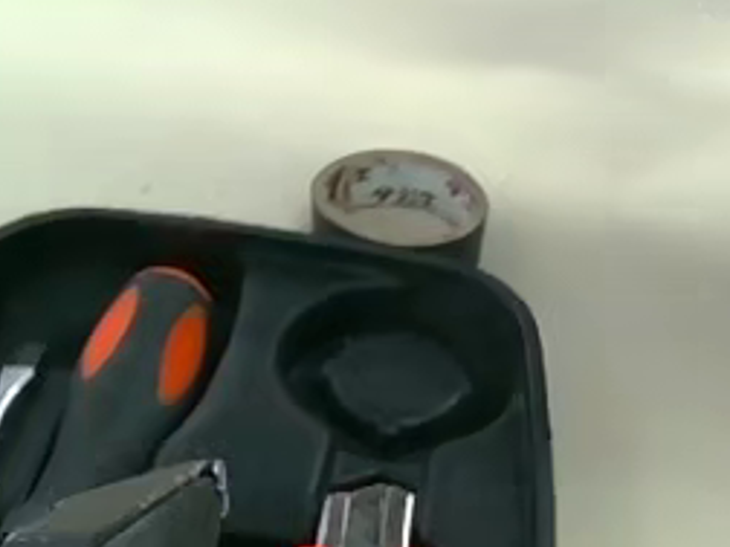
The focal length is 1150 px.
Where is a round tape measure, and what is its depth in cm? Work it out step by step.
Location: (407, 201)
Opposite edges: (314, 184), (485, 214)
Size in the image = sqrt((485 - 314)**2 + (214 - 184)**2) = 174 px
Physical size ~ 5.2 cm
Distance from the camera = focal length * physical size / size in the image = 1150 * 5.2 / 174 = 34.4 cm
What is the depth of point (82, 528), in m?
0.08
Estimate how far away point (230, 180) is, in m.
0.35
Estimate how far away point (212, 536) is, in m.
0.10
